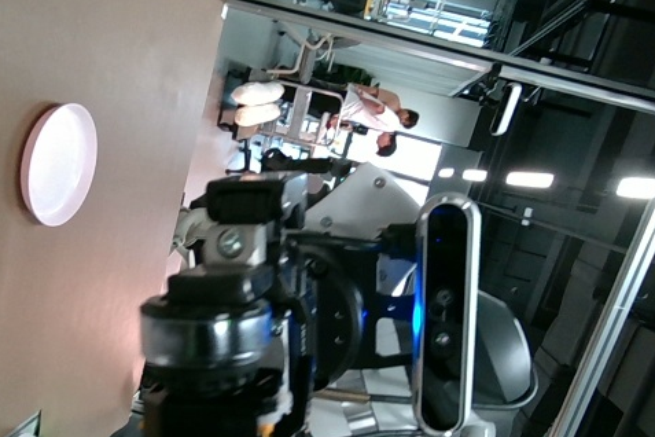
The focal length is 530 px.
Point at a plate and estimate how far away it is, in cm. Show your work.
Location: (59, 161)
Opposite edges: (54, 226), (63, 104)
Span in pixels = sqrt((63 - 54)^2 + (226 - 104)^2) = 122 px
Physical span: about 17.5 cm
Depth = focal length * physical span / span in pixels = 530 * 17.5 / 122 = 76.0 cm
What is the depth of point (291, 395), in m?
0.192
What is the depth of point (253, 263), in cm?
19.3
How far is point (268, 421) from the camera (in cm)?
16.9
